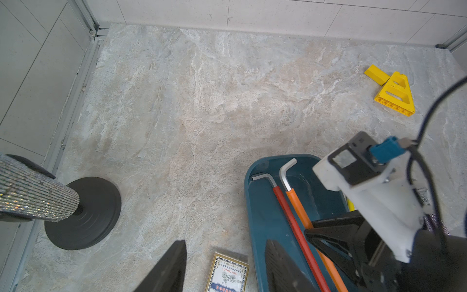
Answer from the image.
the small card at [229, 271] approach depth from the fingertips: 8.6 centimeters
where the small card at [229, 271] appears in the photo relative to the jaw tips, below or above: below
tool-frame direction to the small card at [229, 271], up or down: down
